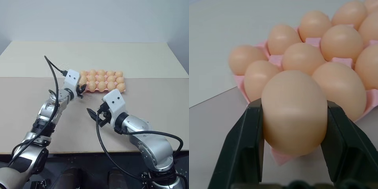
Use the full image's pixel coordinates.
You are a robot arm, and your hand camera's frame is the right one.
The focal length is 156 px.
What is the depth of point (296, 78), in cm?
8.6
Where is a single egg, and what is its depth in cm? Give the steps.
Pixel: (294, 111)
Edges: (263, 115), (327, 110)
Size in the image = sqrt((327 - 263)^2 + (115 - 110)^2) = 64 px
Real size ≈ 3.2 cm
Depth = focal length * real size / size in the image = 156 * 3.2 / 64 = 7.8 cm
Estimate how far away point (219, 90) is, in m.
0.192
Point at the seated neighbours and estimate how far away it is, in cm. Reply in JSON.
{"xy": [340, 90], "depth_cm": 10.5}
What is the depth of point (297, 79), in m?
0.085
